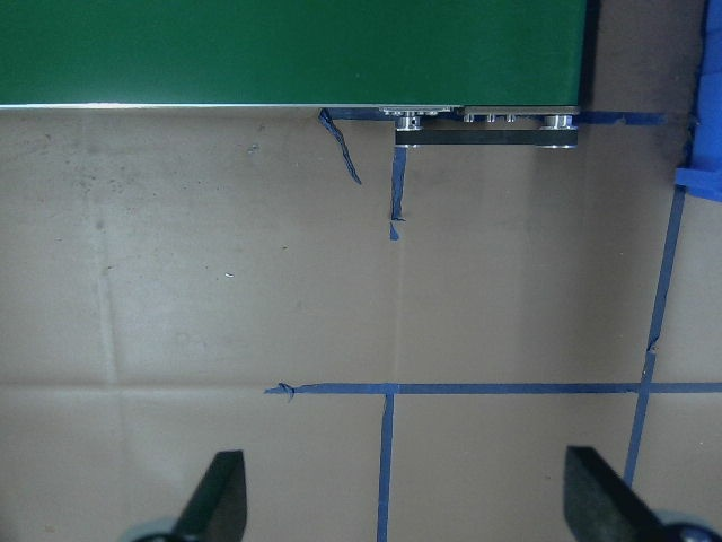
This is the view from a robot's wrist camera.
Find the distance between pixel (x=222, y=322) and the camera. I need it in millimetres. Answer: 457
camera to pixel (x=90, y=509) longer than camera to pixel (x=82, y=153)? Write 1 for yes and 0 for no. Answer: 1
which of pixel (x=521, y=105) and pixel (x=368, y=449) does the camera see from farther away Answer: pixel (x=368, y=449)
